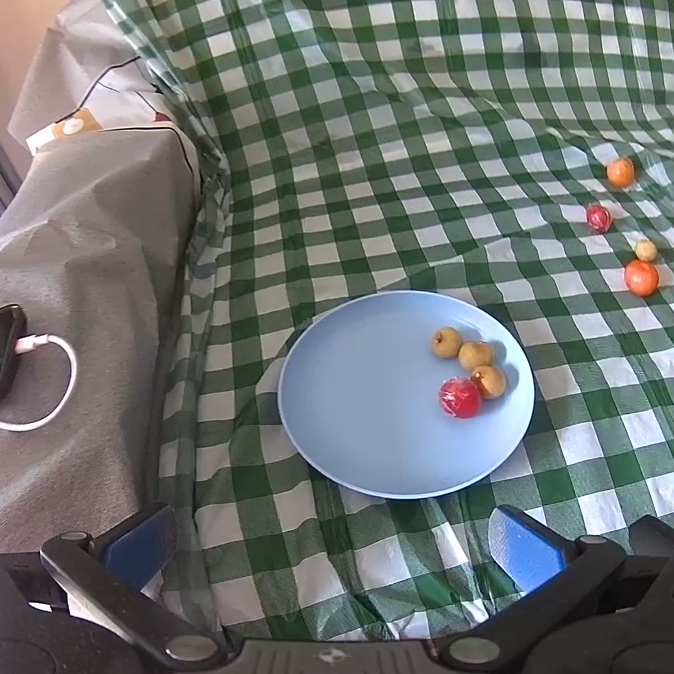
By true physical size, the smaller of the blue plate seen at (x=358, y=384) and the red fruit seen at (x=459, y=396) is the red fruit.
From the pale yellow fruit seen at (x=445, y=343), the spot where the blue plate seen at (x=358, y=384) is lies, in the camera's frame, 69 mm to the left, 32 mm down and 4 mm forward.
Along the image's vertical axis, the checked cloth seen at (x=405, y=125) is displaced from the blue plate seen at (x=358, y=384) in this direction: up.
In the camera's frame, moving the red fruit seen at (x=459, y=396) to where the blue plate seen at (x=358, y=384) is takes 70 mm to the left, 9 mm up and 43 mm forward.
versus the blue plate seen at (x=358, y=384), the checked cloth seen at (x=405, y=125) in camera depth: farther
